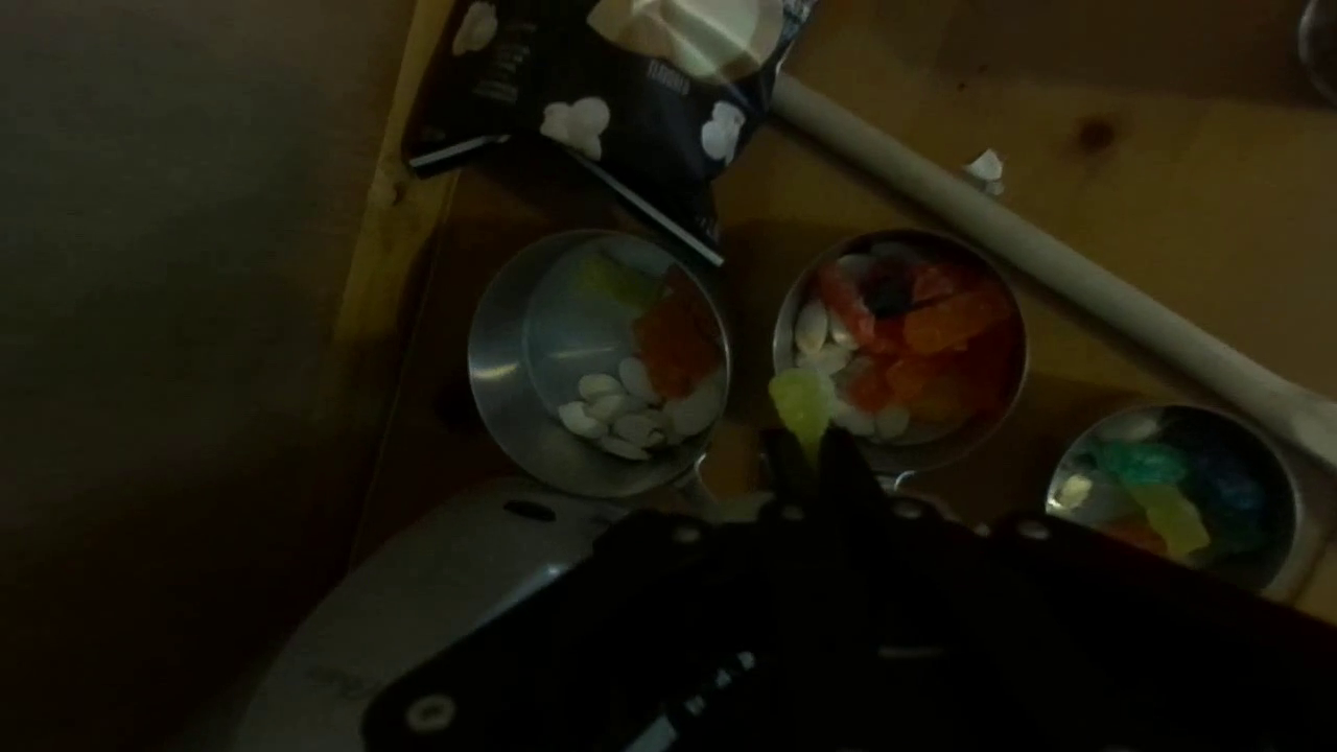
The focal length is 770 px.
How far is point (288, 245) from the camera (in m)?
0.229
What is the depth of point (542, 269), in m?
0.249
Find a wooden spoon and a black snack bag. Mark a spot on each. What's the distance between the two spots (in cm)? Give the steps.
Wooden spoon: pixel (940, 188), depth ≈ 23.1 cm
Black snack bag: pixel (627, 116), depth ≈ 21.0 cm
Offset across the image ≈ 9.4 cm
Depth offset = 23.1 - 21.0 = 2.1 cm
Straight-line distance = √(offset across the image² + depth offset²) = √(9.4² + 2.1²) = 9.6 cm
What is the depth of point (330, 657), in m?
0.156
